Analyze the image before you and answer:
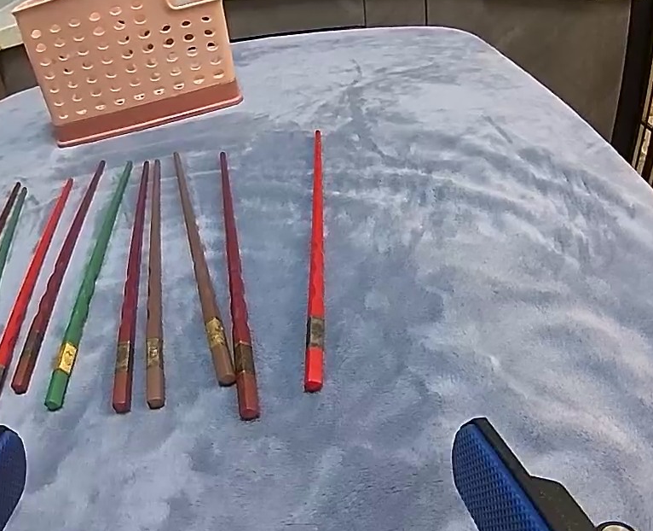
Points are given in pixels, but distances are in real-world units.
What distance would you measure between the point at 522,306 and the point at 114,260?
237 mm

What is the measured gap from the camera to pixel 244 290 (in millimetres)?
278

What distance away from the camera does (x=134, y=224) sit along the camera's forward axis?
330 mm

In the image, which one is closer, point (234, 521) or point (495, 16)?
point (234, 521)

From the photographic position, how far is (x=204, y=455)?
204 mm

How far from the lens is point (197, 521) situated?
18.1 cm

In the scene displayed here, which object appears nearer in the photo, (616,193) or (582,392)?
(582,392)

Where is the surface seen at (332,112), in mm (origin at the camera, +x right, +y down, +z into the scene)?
(7, -132, 445)

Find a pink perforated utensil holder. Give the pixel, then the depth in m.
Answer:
(129, 51), 0.419 m

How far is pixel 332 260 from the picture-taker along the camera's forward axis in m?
0.291

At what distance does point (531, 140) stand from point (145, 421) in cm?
34.2

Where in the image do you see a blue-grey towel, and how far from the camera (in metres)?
(495,307), 0.256 metres

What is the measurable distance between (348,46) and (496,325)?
1.488 ft

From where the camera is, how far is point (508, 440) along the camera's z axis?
20.0 cm

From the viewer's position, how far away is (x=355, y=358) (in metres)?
0.240

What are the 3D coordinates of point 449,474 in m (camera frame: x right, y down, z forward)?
(0.050, 0.079, 0.191)

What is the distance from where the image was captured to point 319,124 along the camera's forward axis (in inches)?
16.83

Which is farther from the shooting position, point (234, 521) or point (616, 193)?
point (616, 193)

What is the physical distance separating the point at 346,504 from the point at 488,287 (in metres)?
0.136
